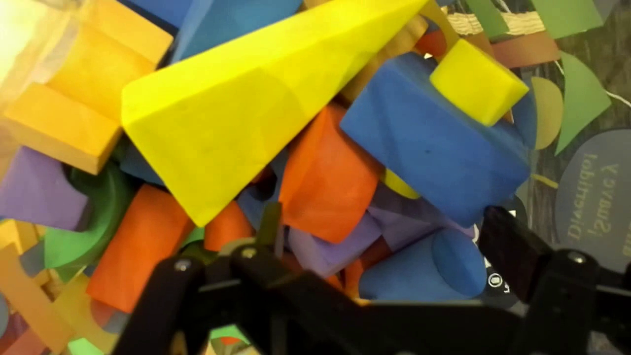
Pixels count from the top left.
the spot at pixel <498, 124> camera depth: 0.166 m
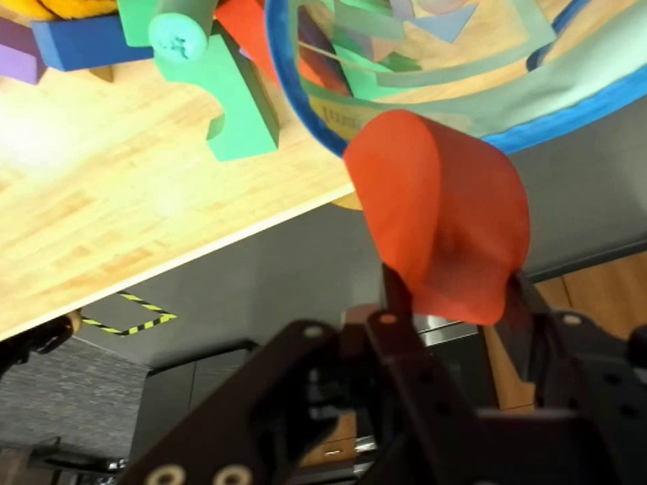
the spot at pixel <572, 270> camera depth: 2.278 m
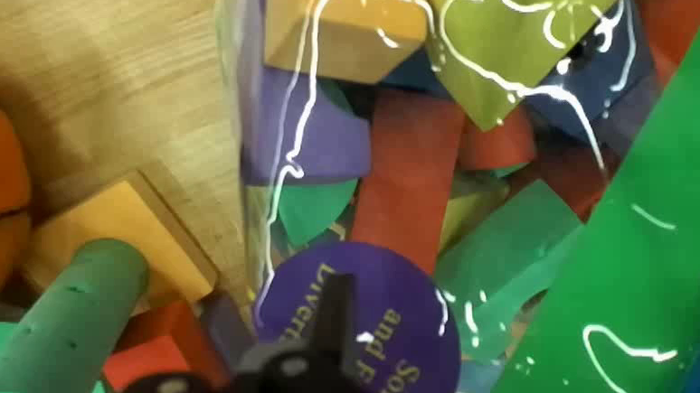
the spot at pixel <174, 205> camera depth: 0.366 m
